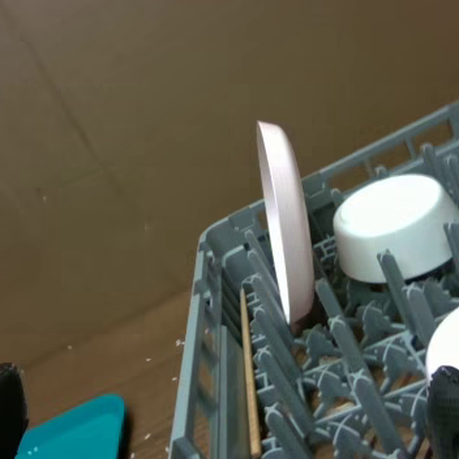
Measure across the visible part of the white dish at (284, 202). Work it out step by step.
Real span ≈ 15.6 cm
Edge pixels: (271, 125), (303, 316)
Span in the image = √((303 - 271)² + (316 - 125)²) = 194 px
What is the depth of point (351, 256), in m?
0.376
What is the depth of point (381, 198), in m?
0.386
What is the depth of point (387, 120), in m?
0.584
